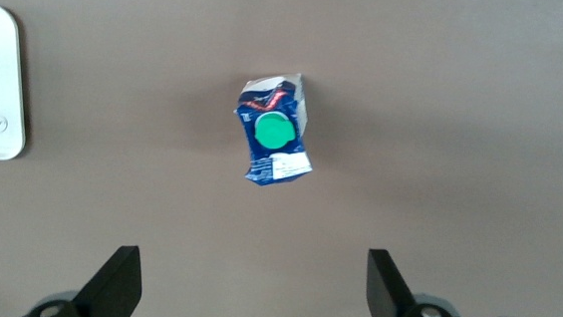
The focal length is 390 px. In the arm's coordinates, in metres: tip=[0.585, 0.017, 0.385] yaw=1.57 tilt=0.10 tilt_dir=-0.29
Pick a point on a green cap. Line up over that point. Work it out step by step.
Green cap: at (273, 127)
Spot straight below the gripper: (275, 139)
Gap right in the picture ~ -0.001 m
Gap up in the picture ~ 0.012 m
Picture right, in the arm's axes = (cos(yaw), sin(yaw)) = (cos(1.57), sin(1.57)) = (0.001, 1.000)
Picture up, in the arm's axes = (-sin(yaw), cos(yaw)) = (-1.000, 0.001)
Move = gap right * picture right + gap up * picture up = -0.001 * (0.001, 1.000) + 0.012 * (-1.000, 0.001) = (-0.012, -0.001) m
Target = tip + move = (0.585, 0.017) + (-0.012, -0.001) = (0.573, 0.016) m
Distance to move = sqrt((-0.012)**2 + (-0.001)**2) = 0.012 m
Already lined up (within 0.02 m)? 0.012 < 0.02, so yes
